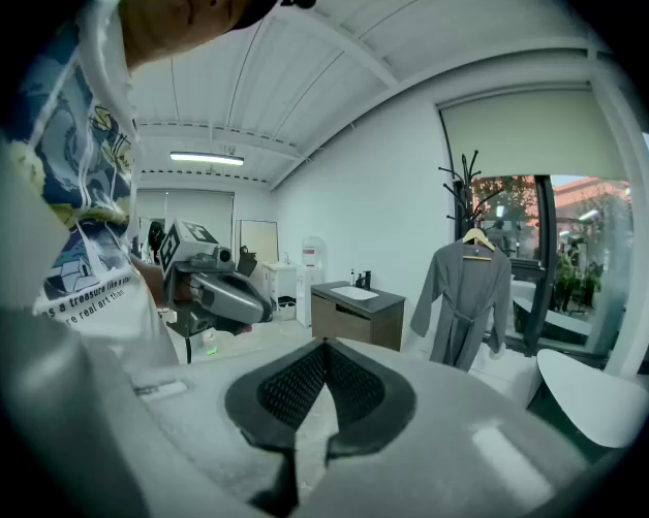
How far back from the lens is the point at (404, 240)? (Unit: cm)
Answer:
119.5 centimetres.
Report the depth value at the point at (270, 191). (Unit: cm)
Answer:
389.8 centimetres.
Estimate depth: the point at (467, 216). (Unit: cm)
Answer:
65.6 centimetres.
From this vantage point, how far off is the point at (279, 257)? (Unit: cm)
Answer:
364.2 centimetres.
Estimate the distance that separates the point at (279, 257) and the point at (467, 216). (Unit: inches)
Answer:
138.6 inches.
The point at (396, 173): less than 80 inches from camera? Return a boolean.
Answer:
True
